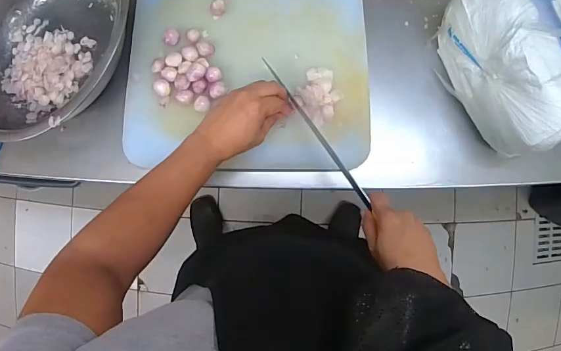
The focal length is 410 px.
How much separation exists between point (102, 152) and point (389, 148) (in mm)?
481

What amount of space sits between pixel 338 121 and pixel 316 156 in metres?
0.06

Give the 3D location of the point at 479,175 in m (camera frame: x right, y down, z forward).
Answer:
(0.349, 0.008, 0.652)

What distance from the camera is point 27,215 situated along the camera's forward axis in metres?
1.43

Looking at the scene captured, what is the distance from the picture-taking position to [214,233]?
4.715 feet

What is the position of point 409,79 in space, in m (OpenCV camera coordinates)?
(0.226, -0.162, 0.668)

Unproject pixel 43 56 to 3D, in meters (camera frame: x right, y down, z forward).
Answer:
(-0.426, -0.203, 0.615)

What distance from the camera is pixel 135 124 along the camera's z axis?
604 mm

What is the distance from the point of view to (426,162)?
0.66 m

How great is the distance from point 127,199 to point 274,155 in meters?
0.23

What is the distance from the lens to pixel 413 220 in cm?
48.1

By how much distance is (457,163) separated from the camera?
650 millimetres

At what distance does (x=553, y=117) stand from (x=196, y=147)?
1.632ft

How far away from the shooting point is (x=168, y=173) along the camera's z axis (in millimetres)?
480

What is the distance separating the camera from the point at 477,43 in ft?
1.73

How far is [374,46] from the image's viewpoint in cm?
67.0
